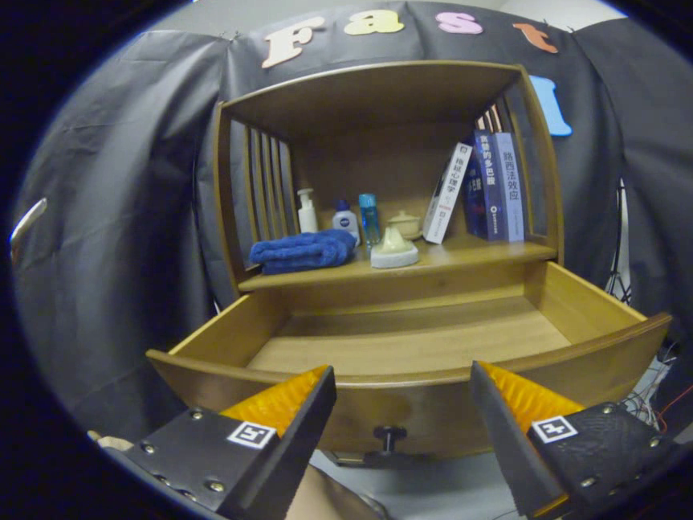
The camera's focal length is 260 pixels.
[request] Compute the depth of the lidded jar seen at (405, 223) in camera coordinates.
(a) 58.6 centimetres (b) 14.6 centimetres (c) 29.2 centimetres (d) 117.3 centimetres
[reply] a
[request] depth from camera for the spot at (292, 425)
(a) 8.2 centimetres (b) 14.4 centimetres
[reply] a
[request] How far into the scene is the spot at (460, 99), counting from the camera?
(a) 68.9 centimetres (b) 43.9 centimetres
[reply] b
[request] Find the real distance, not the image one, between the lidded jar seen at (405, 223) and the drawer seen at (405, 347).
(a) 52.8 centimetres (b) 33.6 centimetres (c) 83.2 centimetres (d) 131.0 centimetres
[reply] b
